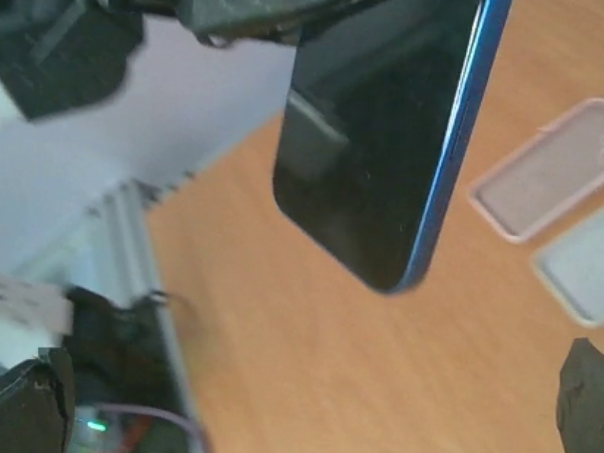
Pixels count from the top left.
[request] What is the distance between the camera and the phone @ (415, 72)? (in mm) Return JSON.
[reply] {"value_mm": 141}
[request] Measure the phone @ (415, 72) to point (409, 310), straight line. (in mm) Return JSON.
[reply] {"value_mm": 399}
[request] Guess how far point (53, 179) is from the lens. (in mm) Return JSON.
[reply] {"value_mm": 787}
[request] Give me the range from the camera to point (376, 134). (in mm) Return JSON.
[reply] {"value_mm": 155}
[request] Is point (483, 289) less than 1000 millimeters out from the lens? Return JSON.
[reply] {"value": true}
